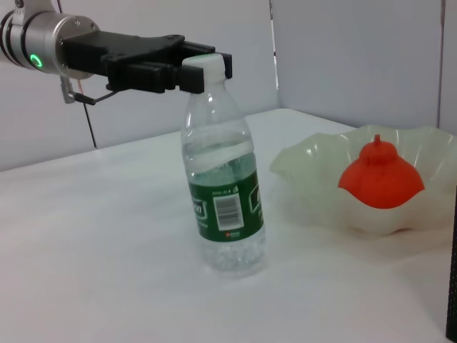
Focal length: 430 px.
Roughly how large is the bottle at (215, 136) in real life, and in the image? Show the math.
True size: about 19.1 cm
Endpoints: (203, 56), (236, 272)
Size in the image = sqrt((236 - 203)^2 + (272 - 56)^2) = 219 px
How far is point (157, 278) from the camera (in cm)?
39.3
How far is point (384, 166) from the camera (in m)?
0.413
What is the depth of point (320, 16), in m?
0.773
